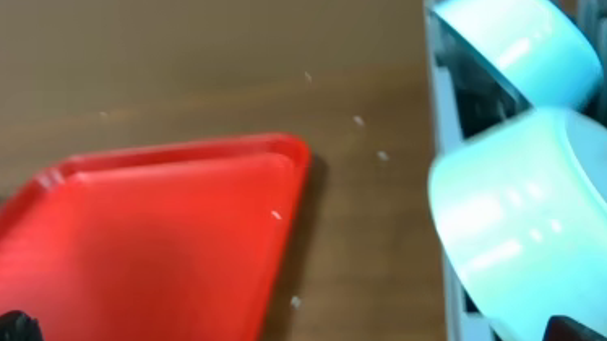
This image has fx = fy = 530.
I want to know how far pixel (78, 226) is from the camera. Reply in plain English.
Depth: 0.461 meters.

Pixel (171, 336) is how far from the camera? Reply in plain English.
Somewhere near 0.329 meters.

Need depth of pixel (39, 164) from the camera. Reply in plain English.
The camera is 0.595 meters from pixel (39, 164).

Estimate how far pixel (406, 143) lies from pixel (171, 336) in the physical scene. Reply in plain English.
Close to 0.246 meters.

